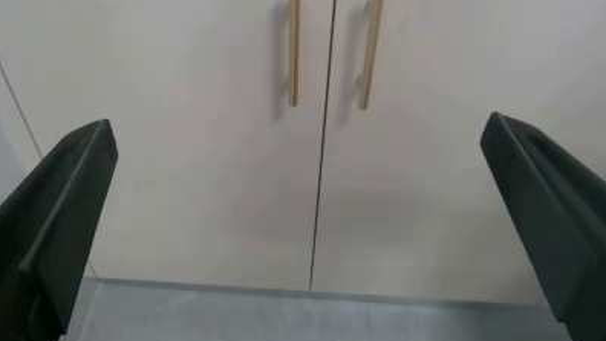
Query: Please determine whether the surface at (418, 210) is closer to the camera than the white cabinet doors located at (159, 104). Return JSON.
Result: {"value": false}
Query: Depth reading at the surface at (87, 110), in inches? Return JSON.
Result: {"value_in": 23.6}
Query: in the picture how much farther away the surface at (438, 306) is than the surface at (533, 74)
[inches] Return JSON.
Result: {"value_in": 17.7}
Query: How far into the scene is the surface at (314, 294), counting from the camera, in inches? Return JSON.
Result: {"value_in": 39.2}
Query: Relative to the camera, is the surface at (312, 337) farther off than the surface at (234, 142)? Return JSON.
Result: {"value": true}
